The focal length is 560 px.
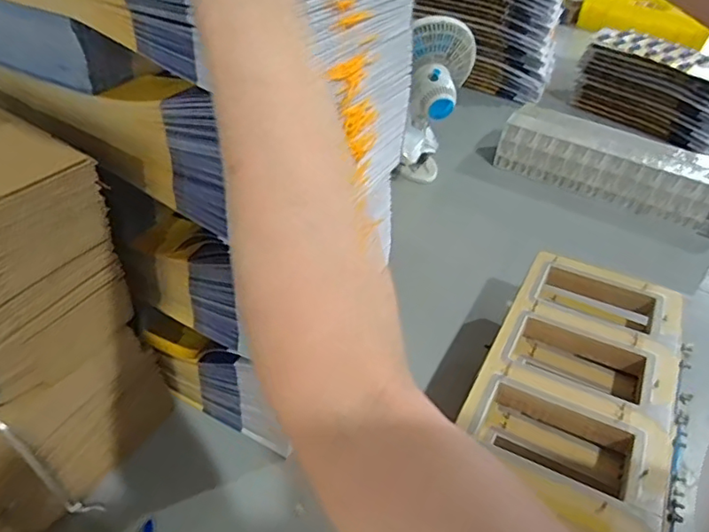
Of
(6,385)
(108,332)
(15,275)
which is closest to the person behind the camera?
(15,275)

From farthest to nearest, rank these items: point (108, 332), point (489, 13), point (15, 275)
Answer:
1. point (489, 13)
2. point (108, 332)
3. point (15, 275)

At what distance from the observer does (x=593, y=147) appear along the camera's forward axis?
1173 mm

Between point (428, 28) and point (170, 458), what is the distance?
88.1 centimetres

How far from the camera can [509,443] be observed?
62.1 centimetres

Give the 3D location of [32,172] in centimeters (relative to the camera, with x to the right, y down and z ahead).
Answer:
(-22.7, -6.6, 40.1)

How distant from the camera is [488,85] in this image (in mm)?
1639

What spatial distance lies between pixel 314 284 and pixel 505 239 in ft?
3.36

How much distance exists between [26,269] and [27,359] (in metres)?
0.09

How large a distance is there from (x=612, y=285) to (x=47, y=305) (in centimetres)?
71.0

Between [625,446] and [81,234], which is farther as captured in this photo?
[625,446]

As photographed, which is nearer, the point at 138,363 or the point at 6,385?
the point at 6,385

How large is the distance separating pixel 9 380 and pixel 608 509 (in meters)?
0.54

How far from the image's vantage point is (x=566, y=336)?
728 mm

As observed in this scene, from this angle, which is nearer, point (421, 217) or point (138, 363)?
point (138, 363)

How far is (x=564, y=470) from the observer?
1.977ft

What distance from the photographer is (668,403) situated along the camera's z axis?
62.0cm

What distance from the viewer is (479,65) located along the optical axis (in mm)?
1608

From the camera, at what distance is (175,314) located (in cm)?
63.7

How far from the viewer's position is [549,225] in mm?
1200

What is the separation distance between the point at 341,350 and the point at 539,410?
0.45m

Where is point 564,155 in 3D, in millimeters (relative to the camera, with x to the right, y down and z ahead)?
(455, -238, 1198)

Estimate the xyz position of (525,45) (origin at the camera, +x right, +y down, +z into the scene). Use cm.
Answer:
(48.1, -61.7, 155.7)
